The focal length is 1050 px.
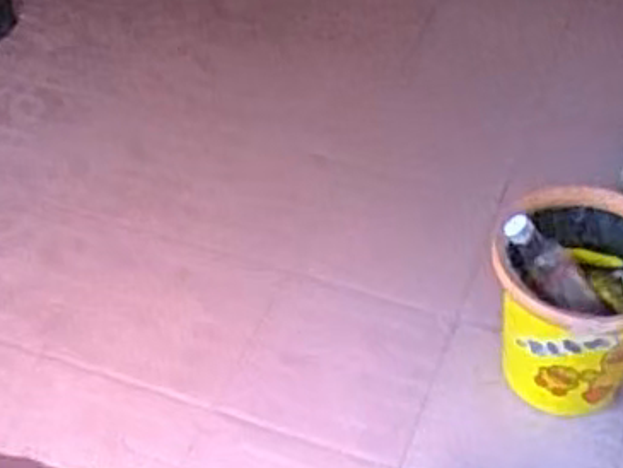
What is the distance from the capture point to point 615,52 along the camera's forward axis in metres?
1.913

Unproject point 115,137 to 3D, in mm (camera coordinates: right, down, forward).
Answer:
(-353, -176, 1910)

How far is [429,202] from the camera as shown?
6.009 feet

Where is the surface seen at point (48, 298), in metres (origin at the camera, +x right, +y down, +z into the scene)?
(-0.403, 0.096, 1.653)

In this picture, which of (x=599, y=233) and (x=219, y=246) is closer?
(x=599, y=233)

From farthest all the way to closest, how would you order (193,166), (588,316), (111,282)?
(193,166)
(111,282)
(588,316)

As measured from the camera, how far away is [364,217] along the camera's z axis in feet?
6.047

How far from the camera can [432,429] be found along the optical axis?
1.512 metres

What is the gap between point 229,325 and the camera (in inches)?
63.55

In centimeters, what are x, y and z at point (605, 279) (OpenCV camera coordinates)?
(41.0, 6.3, 144.8)

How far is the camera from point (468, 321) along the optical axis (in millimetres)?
1571

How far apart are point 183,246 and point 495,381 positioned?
0.553 m

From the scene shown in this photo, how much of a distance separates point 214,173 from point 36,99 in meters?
0.355

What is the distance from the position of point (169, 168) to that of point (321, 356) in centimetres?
49.4

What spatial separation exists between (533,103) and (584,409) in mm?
646

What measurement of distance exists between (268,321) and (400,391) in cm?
22.8

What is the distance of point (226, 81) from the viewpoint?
1965 mm

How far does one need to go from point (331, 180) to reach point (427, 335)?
1.401ft

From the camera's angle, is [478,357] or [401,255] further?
[401,255]

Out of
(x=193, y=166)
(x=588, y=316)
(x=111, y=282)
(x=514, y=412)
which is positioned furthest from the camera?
(x=193, y=166)

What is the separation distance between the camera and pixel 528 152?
1.820m

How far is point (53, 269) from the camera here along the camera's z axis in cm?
167.7

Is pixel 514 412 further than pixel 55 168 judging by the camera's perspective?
No
